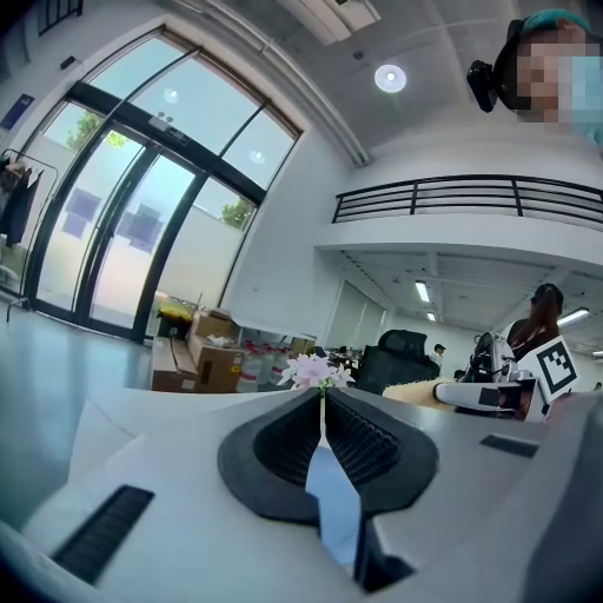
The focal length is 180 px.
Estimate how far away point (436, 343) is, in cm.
501.7
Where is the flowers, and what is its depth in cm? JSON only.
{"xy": [317, 371], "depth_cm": 46.9}
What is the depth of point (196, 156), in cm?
170.5
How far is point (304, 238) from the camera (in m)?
3.025
